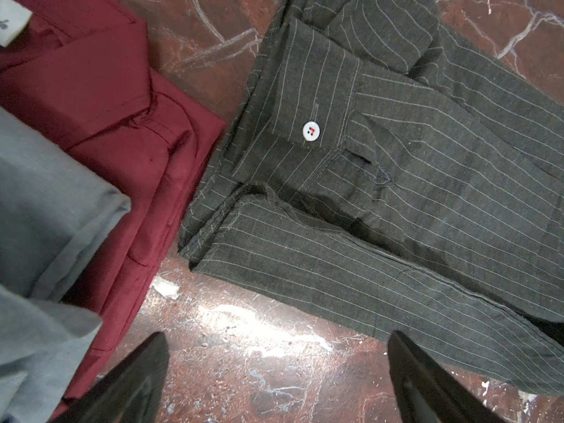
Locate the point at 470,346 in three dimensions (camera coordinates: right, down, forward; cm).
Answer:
(18.9, 12.6, 24.1)

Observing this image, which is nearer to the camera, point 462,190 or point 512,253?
point 462,190

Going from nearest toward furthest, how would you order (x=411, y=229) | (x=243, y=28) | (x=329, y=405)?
(x=243, y=28) → (x=411, y=229) → (x=329, y=405)

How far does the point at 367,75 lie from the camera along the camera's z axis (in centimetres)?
15.9

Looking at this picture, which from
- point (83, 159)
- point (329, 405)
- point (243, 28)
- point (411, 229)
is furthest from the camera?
point (329, 405)

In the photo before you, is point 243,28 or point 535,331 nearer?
point 243,28

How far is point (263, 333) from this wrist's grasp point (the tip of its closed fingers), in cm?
12.1

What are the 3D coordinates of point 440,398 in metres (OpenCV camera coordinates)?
(0.043, 0.047, 0.065)

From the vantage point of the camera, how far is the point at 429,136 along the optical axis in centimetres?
18.7

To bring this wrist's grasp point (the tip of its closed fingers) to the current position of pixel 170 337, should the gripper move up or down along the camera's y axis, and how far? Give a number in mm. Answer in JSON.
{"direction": "down", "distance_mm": 43}

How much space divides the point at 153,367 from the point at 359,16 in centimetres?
21.5

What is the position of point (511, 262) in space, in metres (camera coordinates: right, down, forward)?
(0.222, 0.046, 0.232)

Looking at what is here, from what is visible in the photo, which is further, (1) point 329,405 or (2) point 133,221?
(1) point 329,405

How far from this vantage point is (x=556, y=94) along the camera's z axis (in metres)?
0.239

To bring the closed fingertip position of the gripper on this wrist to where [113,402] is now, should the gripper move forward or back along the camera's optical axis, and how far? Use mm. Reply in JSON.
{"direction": "back", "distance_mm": 30}

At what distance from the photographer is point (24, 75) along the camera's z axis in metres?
0.127

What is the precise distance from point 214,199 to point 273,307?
100 mm

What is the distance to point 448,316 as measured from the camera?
0.751ft

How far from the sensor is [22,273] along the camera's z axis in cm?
11.7

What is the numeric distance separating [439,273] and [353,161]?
0.130 metres

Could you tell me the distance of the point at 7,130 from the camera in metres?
0.110

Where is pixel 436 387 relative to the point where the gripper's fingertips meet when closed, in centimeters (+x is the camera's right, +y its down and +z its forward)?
(4.5, -0.5, -2.8)

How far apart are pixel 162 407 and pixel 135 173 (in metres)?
0.181

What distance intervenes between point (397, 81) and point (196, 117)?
140 millimetres

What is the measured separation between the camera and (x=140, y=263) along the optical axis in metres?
0.158

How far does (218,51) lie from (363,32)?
10.3 centimetres

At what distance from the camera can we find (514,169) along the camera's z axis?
8.68 inches
